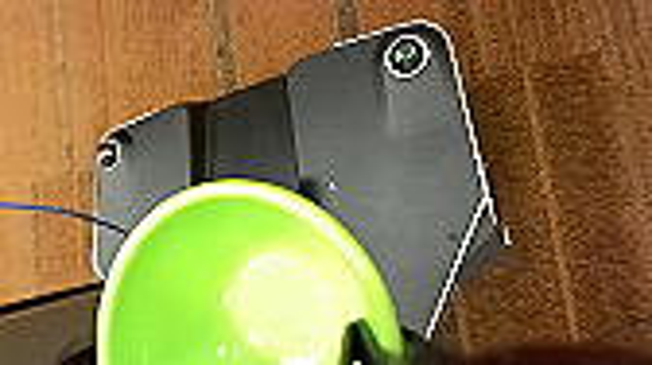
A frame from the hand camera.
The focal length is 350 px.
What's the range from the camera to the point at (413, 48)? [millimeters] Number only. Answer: 438
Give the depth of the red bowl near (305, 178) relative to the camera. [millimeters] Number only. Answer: not visible
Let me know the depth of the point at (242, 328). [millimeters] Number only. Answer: 166
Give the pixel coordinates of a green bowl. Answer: (242, 281)
